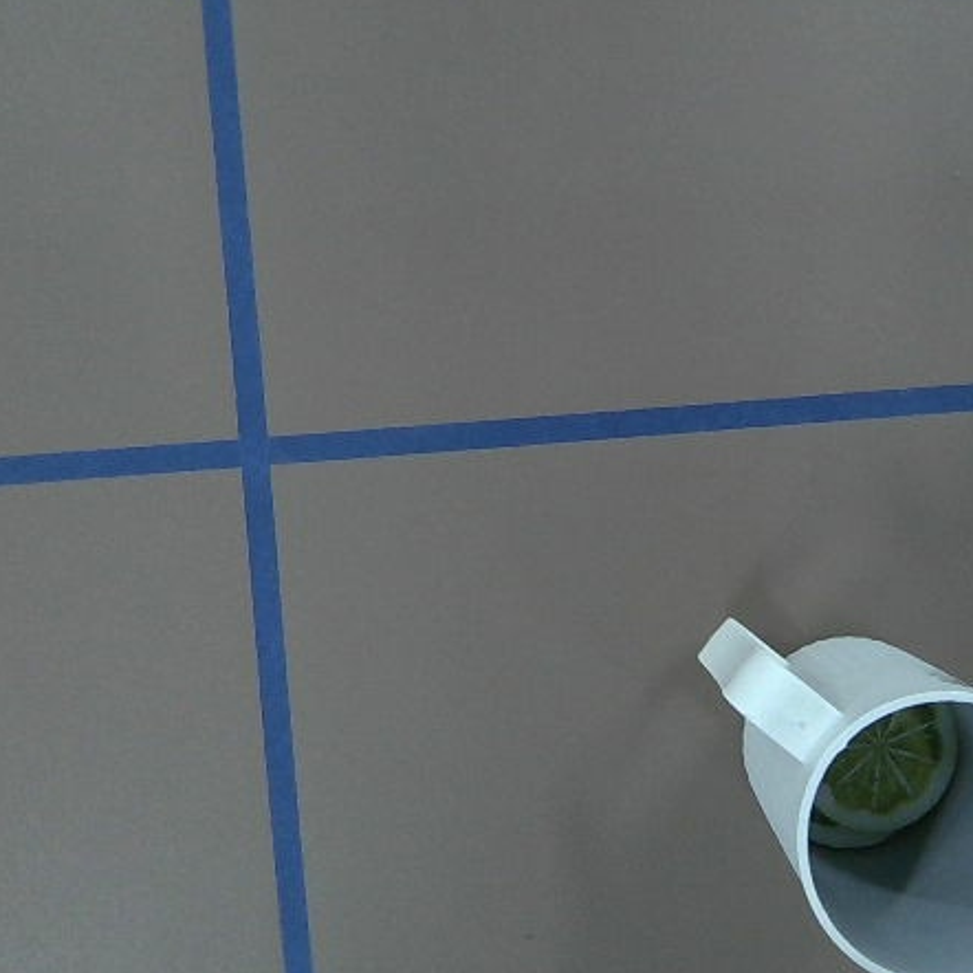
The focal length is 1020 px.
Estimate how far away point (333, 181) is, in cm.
36.2
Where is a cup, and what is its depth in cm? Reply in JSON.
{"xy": [969, 892], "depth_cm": 32.4}
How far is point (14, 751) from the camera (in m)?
0.362
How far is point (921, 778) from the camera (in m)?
0.360
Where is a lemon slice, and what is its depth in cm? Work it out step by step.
Pixel: (890, 773)
Endpoints: (840, 824), (951, 714)
Size in pixels = √((951 - 840)² + (824 - 714)²) = 156 px
True size ≈ 5.5 cm
Distance = focal length × true size / size in pixels = 1020 × 5.5 / 156 = 36.0 cm
